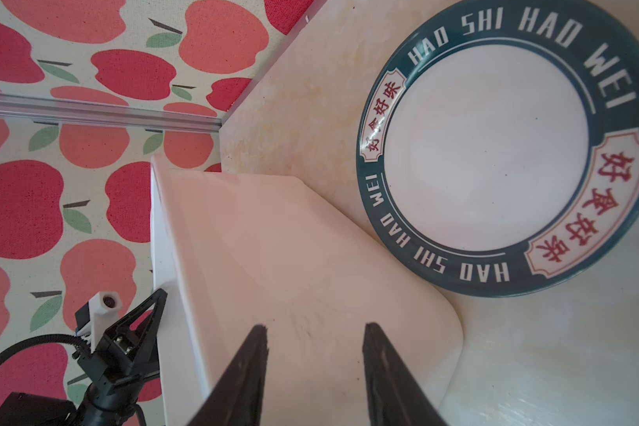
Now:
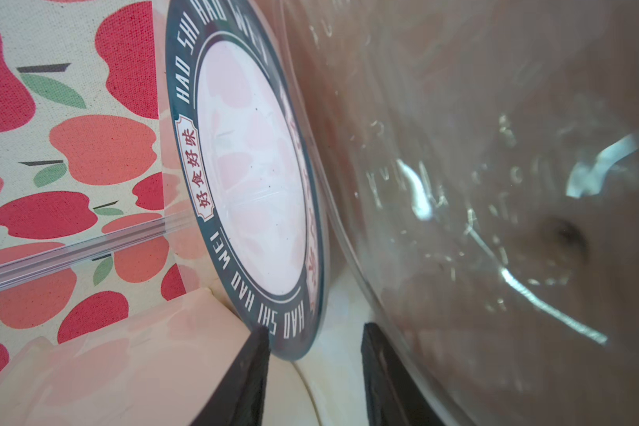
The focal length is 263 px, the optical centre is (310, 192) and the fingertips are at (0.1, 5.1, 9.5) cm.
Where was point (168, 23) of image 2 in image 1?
[465, 1]
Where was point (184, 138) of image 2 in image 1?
[384, 88]
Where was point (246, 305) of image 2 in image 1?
[397, 241]
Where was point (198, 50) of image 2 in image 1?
[478, 37]
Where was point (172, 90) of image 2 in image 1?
[407, 47]
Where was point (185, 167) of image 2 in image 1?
[368, 110]
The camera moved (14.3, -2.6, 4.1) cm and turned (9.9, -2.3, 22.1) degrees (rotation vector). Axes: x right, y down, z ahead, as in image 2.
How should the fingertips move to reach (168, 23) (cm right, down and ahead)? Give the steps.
In image 1: (465, 1)
Lens distortion: small
Corrected for the turn = (465, 1) rotated by (-9.9, 2.3, -22.1) degrees = (393, 20)
Shift in x = 393 - 168 = 225 px
Pixels from centre = 393 - 310 = 83 px
Depth = (focal length * move right - pixels from centre * move ahead) / shift = (263 * 14.3 - 83 * 4.1) / 225 = (3760.9 - 340.3) / 225 = 3420.6 / 225 = 15.2 cm
Right of the camera ~ -8.2 cm
Down from the camera ~ -9.1 cm
From the fingertips = (right, down, depth) - fingertips = (-8.2, -9.1, 15.2) - (0.1, 5.1, 9.5) = (-8.3, -14.2, 5.7) cm
If I closed now, would that point be between the fingertips? no
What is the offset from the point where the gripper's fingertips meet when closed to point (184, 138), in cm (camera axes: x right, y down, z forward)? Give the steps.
In image 1: (384, 88)
Lens distortion: small
Corrected for the turn = (384, 88) rotated by (-9.9, 2.3, -22.1) degrees = (356, 115)
Shift in x = 356 - 184 = 172 px
Pixels from centre = 356 - 310 = 46 px
Depth = (focal length * move right - pixels from centre * move ahead) / shift = (263 * 14.3 - 46 * 4.1) / 172 = (3760.9 - 188.6) / 172 = 3572.3 / 172 = 20.8 cm
Right of the camera ~ -10.0 cm
Down from the camera ~ -4.0 cm
From the fingertips = (right, down, depth) - fingertips = (-10.0, -4.0, 20.8) - (0.1, 5.1, 9.5) = (-10.1, -9.1, 11.3) cm
If I closed now, would that point be between the fingertips? no
